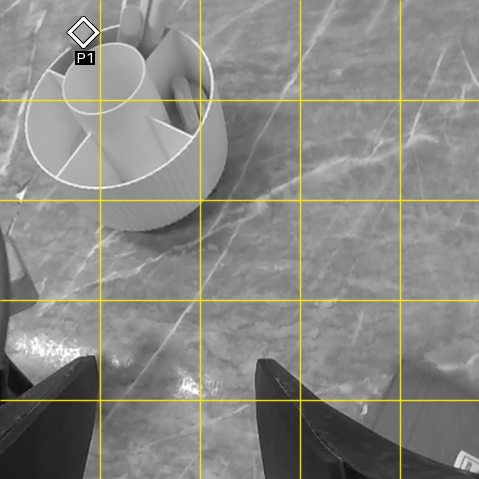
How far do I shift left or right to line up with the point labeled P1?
7.5 cm to the left
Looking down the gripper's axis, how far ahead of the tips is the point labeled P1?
about 29.9 cm
